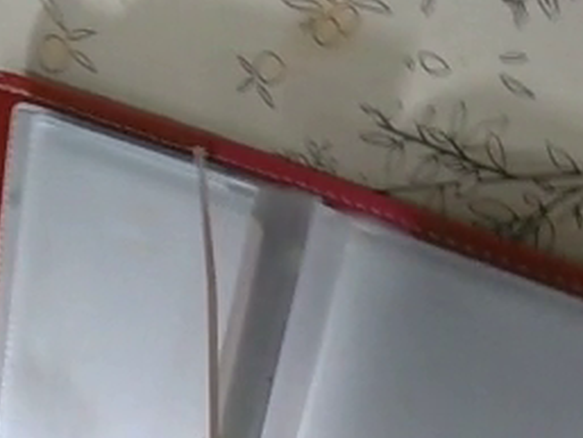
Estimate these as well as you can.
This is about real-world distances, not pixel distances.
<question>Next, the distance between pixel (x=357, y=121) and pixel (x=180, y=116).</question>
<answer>37mm</answer>
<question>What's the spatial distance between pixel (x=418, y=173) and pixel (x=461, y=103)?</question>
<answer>14mm</answer>
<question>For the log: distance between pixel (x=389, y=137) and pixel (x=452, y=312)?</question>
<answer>32mm</answer>
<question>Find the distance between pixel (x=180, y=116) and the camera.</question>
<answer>176mm</answer>
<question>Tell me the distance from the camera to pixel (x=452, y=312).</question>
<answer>146mm</answer>
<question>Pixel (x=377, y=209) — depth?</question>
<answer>156mm</answer>
